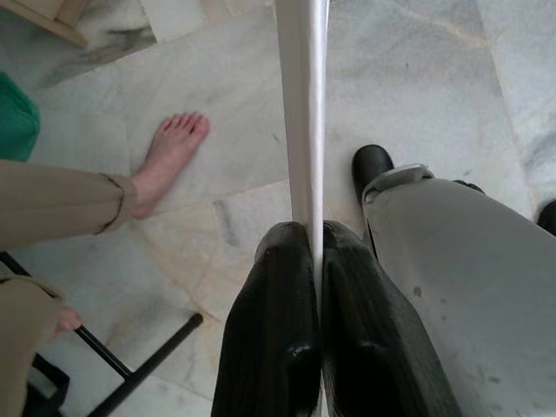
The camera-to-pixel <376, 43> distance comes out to 23.9 in.
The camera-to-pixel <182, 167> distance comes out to 27.1 in.
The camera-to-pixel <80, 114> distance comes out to 30.2 in.
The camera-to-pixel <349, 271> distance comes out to 2.7 in.
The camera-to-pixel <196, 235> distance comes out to 28.2 in.
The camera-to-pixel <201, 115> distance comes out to 27.1 in.
